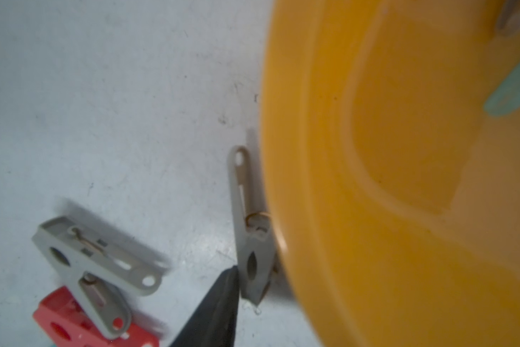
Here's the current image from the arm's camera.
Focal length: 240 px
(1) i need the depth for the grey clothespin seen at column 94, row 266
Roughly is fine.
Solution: Approximately 10 cm
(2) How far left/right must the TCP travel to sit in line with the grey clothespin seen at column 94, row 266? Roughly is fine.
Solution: Left: 9 cm
